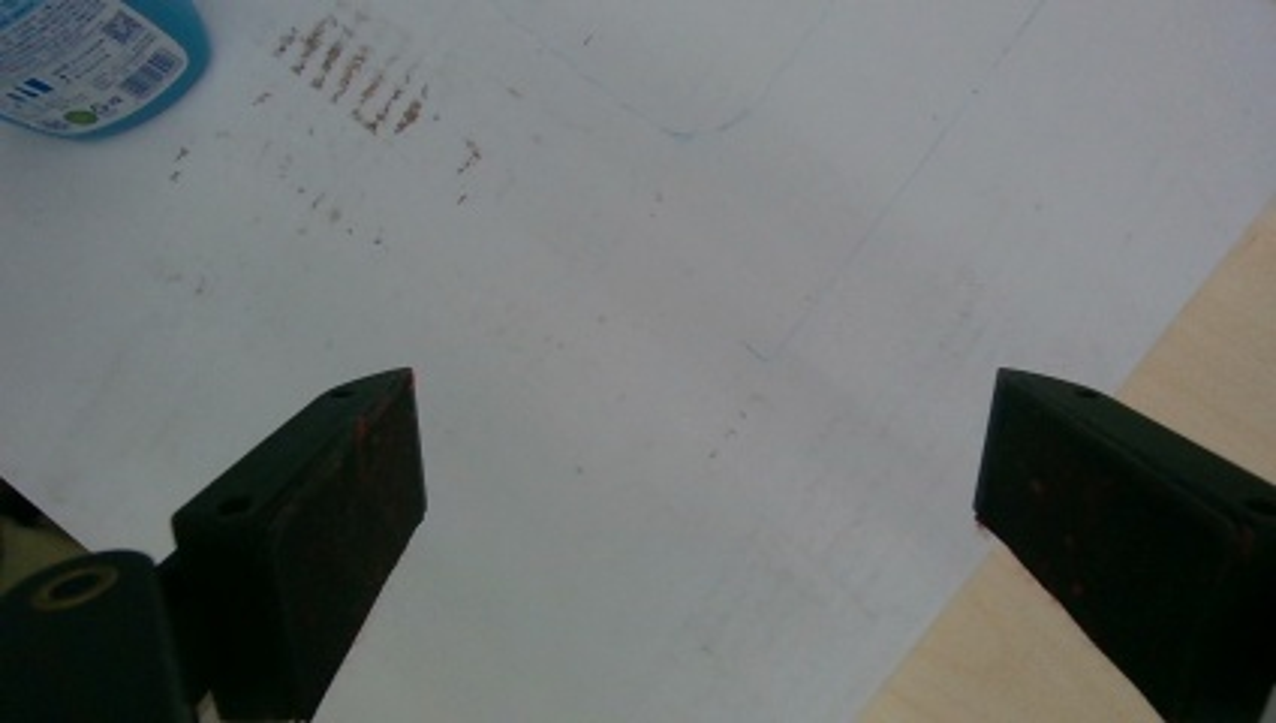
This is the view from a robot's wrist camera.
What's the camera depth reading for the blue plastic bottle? 254 mm.
